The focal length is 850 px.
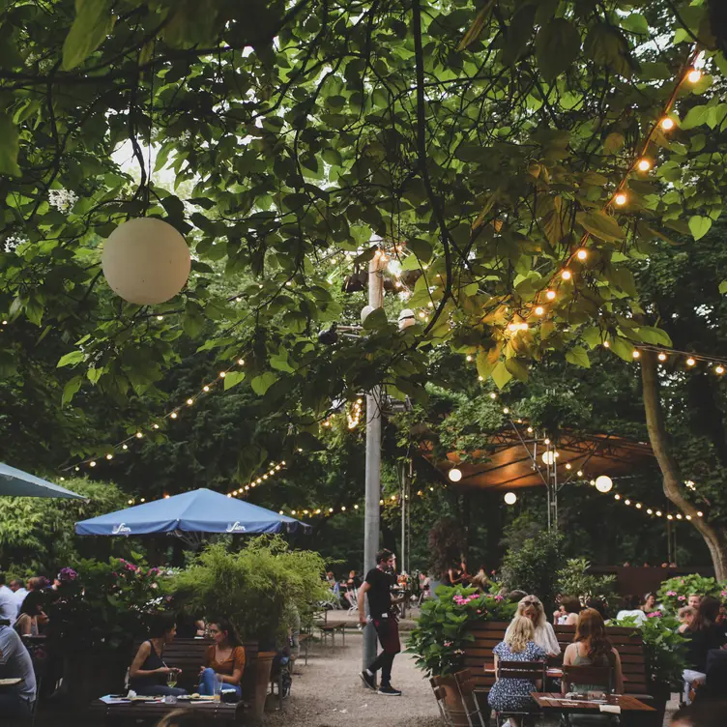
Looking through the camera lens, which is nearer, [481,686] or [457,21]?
[457,21]

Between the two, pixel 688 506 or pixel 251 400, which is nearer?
pixel 688 506

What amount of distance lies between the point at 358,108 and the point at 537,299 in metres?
1.38

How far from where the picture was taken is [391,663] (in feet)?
37.6

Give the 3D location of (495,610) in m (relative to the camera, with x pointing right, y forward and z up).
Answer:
(1.48, 9.51, -2.77)

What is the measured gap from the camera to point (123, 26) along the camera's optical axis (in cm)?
347

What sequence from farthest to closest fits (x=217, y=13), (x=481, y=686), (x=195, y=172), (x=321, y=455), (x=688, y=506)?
(x=321, y=455)
(x=688, y=506)
(x=481, y=686)
(x=195, y=172)
(x=217, y=13)

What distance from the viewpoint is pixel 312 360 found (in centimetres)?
400

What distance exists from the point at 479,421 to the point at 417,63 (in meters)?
14.6

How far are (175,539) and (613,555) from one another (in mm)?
17113

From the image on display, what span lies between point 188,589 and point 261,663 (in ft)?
4.53

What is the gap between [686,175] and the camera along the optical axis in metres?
4.73

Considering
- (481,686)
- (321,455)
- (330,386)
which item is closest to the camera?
(330,386)

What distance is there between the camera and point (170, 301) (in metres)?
4.45

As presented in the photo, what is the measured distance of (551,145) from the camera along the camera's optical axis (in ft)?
10.6

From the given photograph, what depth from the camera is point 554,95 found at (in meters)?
5.27

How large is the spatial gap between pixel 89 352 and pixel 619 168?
9.31 feet

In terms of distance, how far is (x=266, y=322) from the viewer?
464cm

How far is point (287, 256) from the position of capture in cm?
427

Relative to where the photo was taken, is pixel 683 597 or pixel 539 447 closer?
pixel 683 597

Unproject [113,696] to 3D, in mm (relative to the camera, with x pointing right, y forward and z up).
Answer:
(-2265, 7676, -3018)

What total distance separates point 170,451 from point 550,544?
14467 millimetres

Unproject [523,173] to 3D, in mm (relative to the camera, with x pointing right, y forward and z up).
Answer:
(615, 3256, 730)
